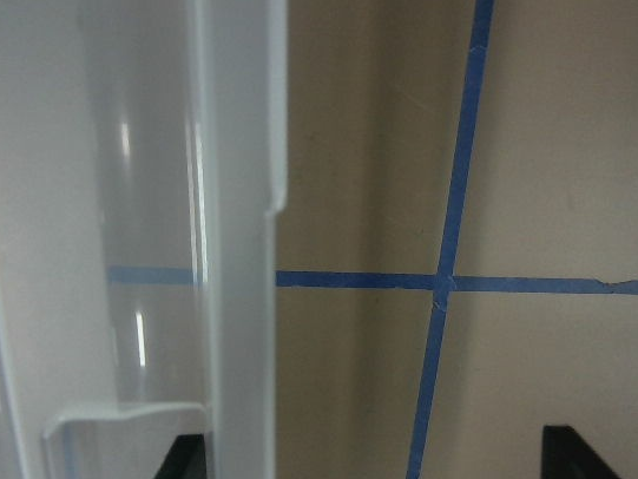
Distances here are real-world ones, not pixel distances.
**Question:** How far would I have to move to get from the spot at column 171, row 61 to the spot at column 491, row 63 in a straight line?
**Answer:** 169 mm

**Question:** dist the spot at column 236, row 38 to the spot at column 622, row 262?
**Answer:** 269 mm

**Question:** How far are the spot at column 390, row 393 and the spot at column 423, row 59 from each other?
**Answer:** 207 mm

